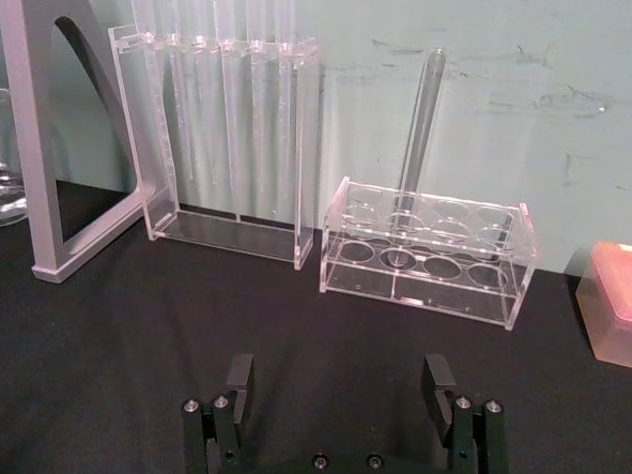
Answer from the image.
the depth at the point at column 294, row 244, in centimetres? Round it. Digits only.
37

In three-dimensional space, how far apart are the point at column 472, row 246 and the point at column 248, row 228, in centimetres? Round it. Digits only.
22

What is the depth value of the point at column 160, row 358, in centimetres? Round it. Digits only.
29

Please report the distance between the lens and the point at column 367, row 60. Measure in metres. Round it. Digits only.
0.34

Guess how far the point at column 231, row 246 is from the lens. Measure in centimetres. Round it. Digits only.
40

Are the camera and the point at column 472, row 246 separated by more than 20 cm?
Yes.

